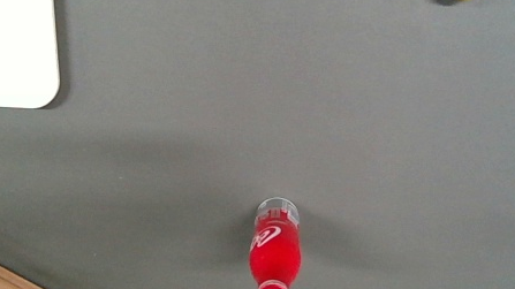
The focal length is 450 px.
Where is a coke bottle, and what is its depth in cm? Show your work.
Pixel: (274, 272)
Opposite edges: (249, 259), (301, 259)
Size in pixels = 301 − 249 = 52 px
Physical size ≈ 5.1 cm
Distance = focal length × physical size ÷ size in pixels = 450 × 5.1 ÷ 52 = 44.1 cm
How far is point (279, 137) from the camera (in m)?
0.520
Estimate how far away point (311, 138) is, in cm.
52.0
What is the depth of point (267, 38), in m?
0.490
